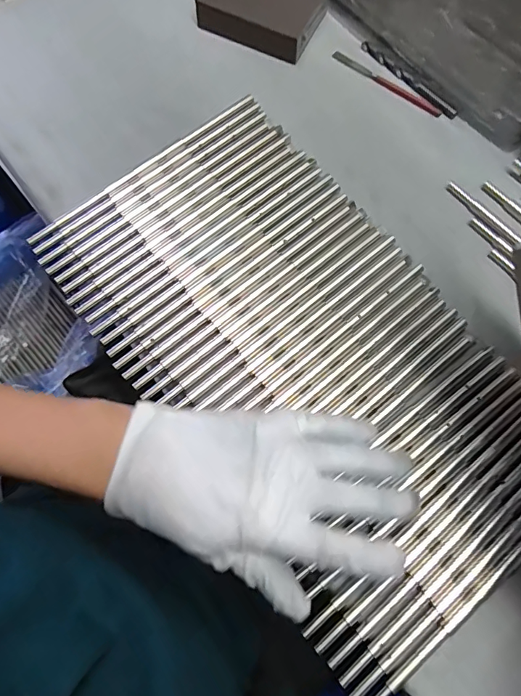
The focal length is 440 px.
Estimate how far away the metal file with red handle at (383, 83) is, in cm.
37.8
